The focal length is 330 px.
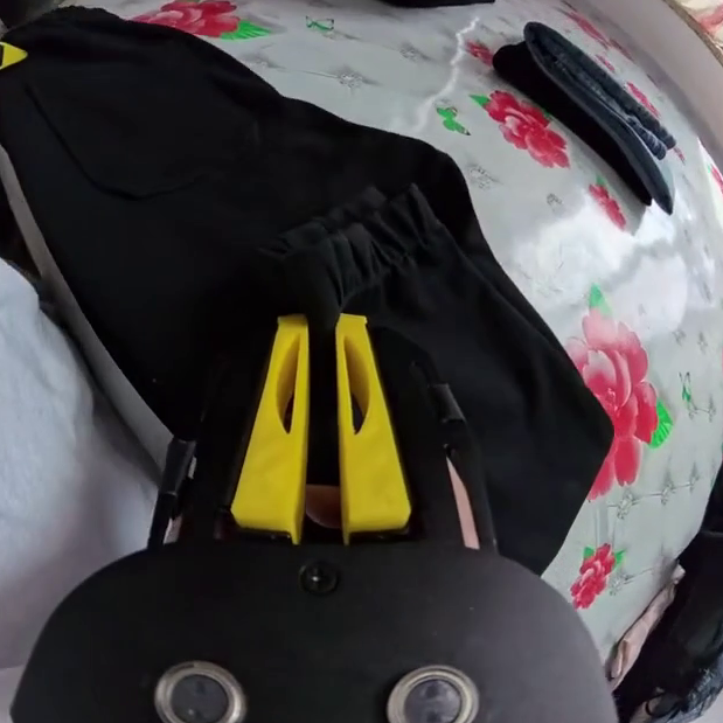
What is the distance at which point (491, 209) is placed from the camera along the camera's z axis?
12.30 inches

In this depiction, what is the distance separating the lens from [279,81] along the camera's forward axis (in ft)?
0.92

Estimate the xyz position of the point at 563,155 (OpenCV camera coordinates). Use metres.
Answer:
(0.306, -0.281, 0.371)

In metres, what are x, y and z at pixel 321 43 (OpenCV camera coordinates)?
(-0.035, -0.421, 0.306)

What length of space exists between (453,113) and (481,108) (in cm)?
6.0

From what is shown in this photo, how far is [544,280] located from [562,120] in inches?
13.01

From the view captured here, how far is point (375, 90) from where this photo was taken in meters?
0.31

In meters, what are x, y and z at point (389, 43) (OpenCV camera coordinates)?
(0.062, -0.451, 0.335)

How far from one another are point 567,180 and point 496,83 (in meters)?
0.19

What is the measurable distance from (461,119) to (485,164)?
0.07 metres

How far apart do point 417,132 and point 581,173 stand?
0.883 ft

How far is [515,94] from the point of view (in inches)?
14.81

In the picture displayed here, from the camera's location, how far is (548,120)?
1.253ft

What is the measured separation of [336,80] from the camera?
29.8 centimetres

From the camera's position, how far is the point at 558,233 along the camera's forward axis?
13.15 inches

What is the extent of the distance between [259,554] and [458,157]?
0.39 metres

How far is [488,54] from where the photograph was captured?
38.9 centimetres

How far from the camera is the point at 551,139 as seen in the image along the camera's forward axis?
37.2 cm
